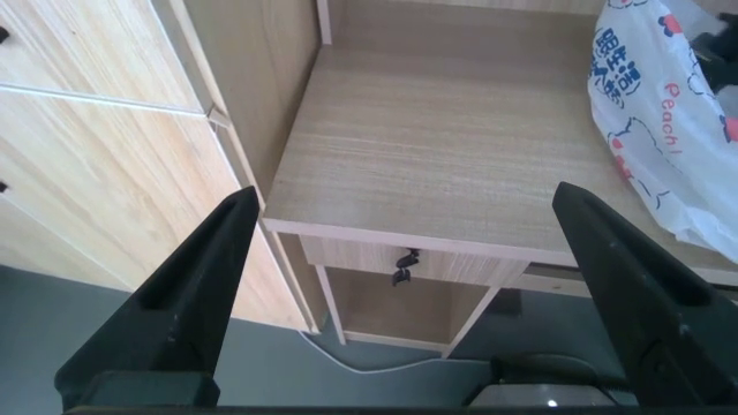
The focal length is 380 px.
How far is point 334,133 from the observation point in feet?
1.593

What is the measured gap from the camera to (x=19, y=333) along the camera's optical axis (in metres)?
1.068

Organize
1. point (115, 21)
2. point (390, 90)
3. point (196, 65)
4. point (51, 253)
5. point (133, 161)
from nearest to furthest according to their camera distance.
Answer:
1. point (115, 21)
2. point (196, 65)
3. point (133, 161)
4. point (390, 90)
5. point (51, 253)

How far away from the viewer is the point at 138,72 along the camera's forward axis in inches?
12.58

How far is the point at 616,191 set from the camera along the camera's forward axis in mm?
443

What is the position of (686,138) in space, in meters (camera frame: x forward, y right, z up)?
(0.367, 0.306, 0.074)

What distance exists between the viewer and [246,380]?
99.7cm

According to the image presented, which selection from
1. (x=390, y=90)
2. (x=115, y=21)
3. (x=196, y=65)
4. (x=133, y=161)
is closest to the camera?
(x=115, y=21)

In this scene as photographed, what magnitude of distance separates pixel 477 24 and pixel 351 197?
0.404 metres

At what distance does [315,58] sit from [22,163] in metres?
0.417

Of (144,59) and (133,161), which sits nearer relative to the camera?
(144,59)

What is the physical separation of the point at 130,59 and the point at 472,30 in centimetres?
50.4

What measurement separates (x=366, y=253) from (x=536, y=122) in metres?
0.282

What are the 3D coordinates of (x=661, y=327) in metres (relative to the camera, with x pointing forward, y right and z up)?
(0.082, 0.063, -0.024)

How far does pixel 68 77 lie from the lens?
13.43 inches

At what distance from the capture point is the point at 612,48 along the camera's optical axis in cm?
44.9

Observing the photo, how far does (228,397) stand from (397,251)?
0.781m

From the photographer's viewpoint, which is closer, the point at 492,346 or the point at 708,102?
the point at 708,102

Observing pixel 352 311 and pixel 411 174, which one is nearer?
pixel 411 174

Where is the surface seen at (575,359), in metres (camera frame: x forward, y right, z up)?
(1.022, 0.553, -0.387)

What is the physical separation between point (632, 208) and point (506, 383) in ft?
2.340

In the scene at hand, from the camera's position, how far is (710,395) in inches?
2.76

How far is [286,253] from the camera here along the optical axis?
24.27 inches
